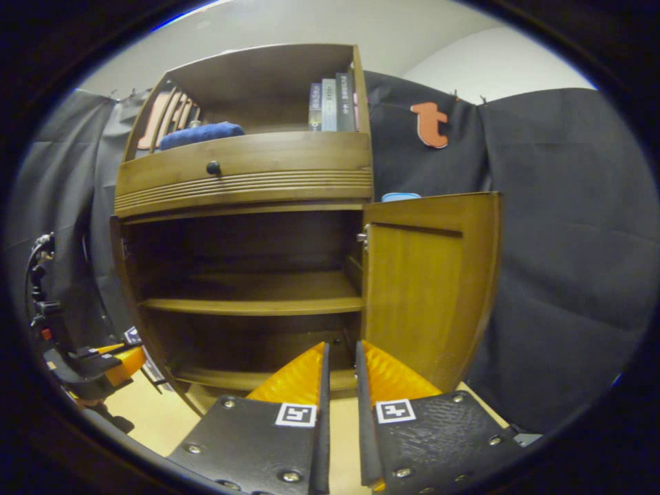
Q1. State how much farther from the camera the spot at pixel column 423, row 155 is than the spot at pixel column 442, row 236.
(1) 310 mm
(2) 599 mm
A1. (2)

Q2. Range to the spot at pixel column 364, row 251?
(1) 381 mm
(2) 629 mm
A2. (1)

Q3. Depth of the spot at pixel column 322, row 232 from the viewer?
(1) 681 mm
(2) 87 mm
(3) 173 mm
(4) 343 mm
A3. (1)

